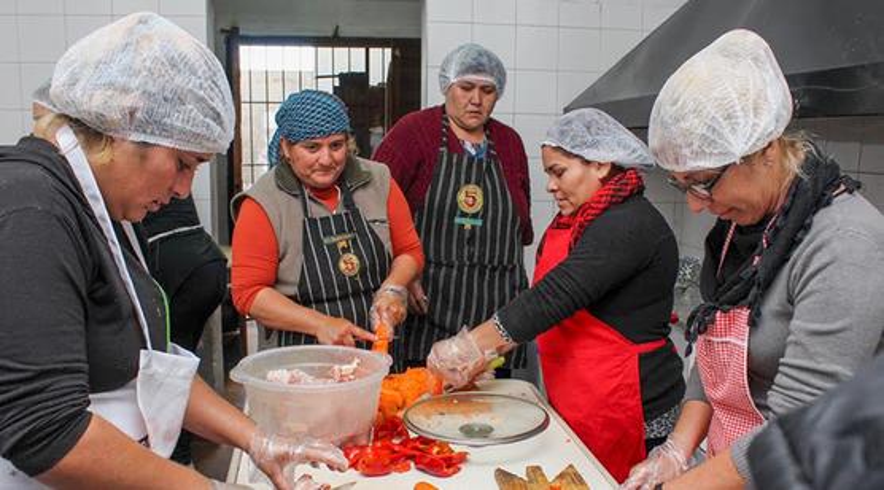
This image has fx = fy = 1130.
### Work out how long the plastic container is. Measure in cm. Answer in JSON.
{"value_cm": 28}

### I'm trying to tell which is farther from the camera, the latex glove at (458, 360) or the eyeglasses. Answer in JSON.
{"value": "latex glove"}

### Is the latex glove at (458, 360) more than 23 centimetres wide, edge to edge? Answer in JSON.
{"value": false}

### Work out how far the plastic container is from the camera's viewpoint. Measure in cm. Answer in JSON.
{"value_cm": 212}

